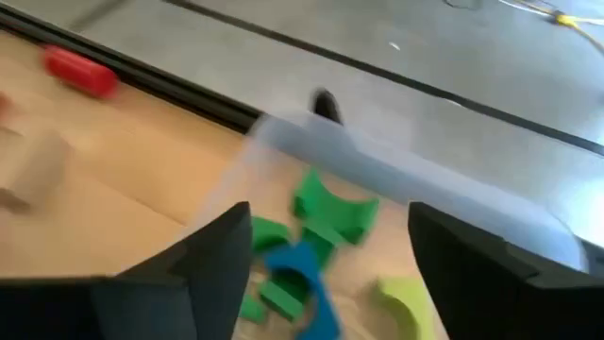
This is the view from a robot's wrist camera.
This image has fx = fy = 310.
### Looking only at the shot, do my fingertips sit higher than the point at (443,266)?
Yes.

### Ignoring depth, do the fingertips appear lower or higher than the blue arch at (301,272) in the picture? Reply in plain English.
In the picture, the fingertips appear higher than the blue arch at (301,272).

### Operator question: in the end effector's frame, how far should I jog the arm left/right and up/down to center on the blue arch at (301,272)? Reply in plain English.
In the gripper frame, pointing the fingers straight at the blue arch at (301,272) calls for a shift of 1.0 centimeters left and 7.7 centimeters down.

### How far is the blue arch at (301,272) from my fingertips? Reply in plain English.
The distance from the fingertips to the blue arch at (301,272) is 10.2 centimeters.

